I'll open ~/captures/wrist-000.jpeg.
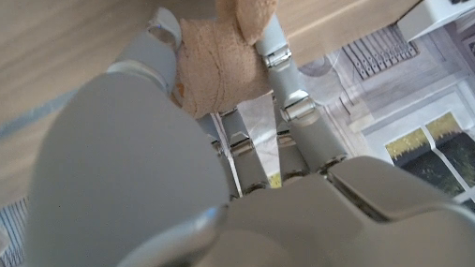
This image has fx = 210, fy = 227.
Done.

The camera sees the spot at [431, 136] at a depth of 403 millimetres.
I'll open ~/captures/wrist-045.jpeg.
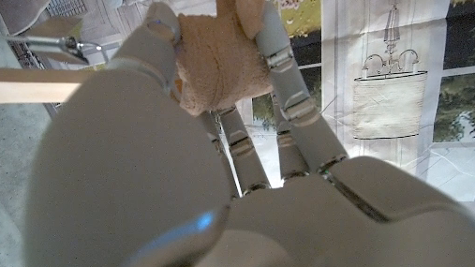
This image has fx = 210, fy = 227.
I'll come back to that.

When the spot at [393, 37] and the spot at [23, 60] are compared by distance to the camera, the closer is the spot at [393, 37].
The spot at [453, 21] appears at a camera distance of 357 millimetres.
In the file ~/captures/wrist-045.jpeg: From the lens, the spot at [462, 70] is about 369 millimetres away.
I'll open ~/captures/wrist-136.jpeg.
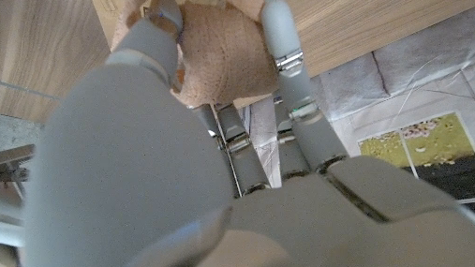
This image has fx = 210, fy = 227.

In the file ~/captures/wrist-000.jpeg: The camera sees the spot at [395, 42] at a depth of 448 millimetres.
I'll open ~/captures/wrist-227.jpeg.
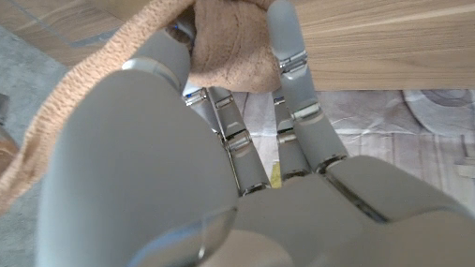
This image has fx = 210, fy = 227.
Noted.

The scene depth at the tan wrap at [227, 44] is 111 millimetres.
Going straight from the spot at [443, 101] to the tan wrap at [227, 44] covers 473 millimetres.
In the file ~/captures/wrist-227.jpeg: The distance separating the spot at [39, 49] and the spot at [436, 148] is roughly 1130 millimetres.
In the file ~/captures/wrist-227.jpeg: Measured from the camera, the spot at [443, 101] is 393 millimetres away.
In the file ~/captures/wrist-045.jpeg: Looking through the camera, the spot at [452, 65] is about 369 millimetres away.
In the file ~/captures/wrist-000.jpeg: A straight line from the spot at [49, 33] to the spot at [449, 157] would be 577 millimetres long.
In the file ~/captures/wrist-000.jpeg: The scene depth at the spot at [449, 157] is 392 millimetres.
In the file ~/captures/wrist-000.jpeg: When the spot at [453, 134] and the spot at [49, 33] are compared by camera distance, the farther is the spot at [453, 134].
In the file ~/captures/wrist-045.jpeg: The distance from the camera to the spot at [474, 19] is 354 millimetres.
